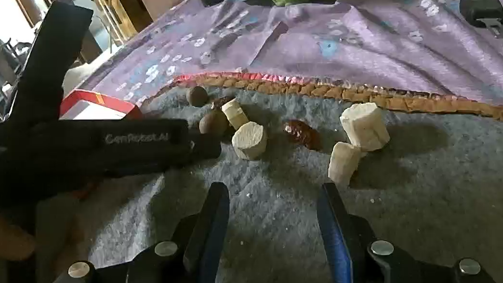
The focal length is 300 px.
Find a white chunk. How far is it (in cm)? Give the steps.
Position in the image: (363, 119)
Edges: (348, 135), (383, 118)
Span in pixels = sqrt((383 - 348)^2 + (135 - 118)^2) = 39 px
Physical span ≈ 2.6 cm
Distance = focal length * physical span / span in pixels = 300 * 2.6 / 39 = 20.0 cm
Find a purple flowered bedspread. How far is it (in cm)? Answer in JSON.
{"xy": [398, 30], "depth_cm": 30.6}
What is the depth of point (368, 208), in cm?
16.8
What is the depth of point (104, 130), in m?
0.125
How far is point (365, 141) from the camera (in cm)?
18.6
